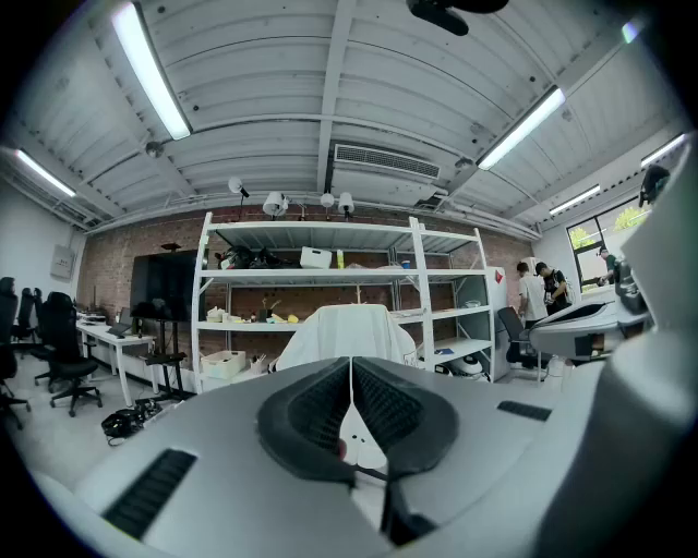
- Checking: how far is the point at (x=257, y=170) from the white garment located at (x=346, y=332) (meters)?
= 2.295
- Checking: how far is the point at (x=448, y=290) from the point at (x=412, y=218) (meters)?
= 1.315
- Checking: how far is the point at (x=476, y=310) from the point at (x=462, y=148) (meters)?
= 1.915
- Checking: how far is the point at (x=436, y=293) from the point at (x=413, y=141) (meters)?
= 1.962
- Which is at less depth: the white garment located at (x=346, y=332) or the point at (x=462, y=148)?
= white garment located at (x=346, y=332)
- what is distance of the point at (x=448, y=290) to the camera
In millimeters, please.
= 2204
